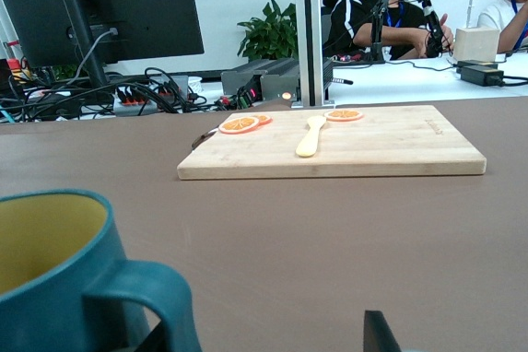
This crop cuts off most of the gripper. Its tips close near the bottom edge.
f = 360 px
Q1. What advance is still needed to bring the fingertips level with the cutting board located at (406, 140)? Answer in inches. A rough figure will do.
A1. 11 in

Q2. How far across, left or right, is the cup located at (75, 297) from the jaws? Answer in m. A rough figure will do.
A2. 0.06 m to the left

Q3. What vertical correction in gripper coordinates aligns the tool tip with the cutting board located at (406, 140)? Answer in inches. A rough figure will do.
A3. 4 in up

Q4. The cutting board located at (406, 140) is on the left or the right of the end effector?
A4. right

